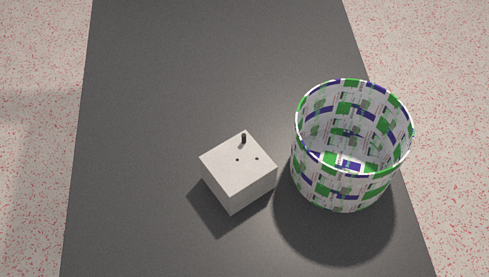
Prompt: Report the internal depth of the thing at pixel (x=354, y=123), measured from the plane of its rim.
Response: 5.0 inches

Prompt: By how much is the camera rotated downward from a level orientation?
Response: 56°

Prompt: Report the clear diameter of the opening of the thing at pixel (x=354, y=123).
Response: 6.5 inches

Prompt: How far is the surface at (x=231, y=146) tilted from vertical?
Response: 90°

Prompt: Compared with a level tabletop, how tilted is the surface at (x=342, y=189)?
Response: 89°

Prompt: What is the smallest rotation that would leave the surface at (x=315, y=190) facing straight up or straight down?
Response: 88°

